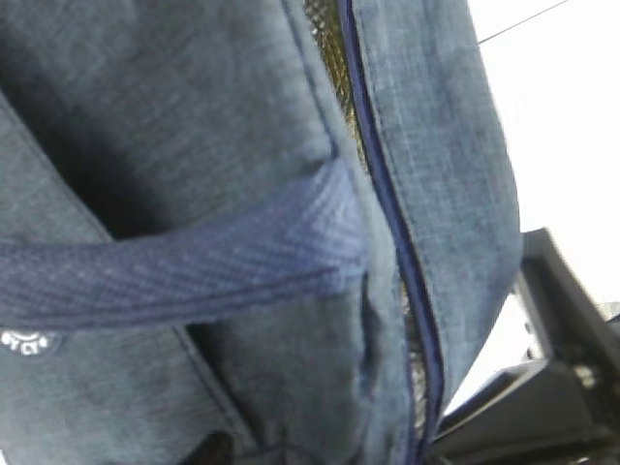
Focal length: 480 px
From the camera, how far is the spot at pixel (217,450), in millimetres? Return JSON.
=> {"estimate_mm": 118}
